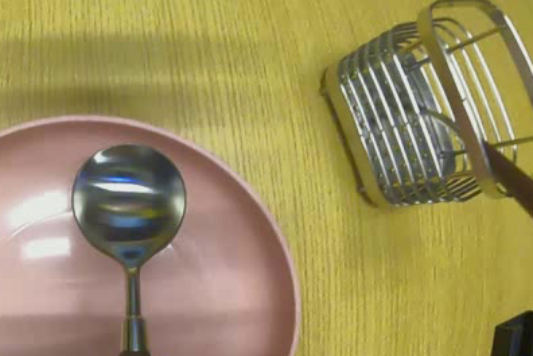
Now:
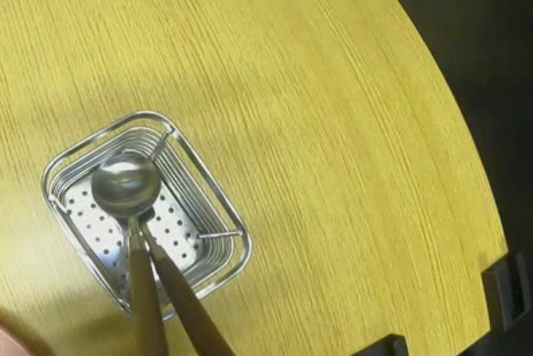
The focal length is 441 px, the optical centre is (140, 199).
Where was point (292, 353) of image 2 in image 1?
[469, 305]
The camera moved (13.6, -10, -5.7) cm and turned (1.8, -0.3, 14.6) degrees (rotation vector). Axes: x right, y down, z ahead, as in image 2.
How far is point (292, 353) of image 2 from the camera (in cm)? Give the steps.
In image 1: (469, 305)
Lens distortion: too large to triangulate
Depth by eye ≈ 29.4 cm
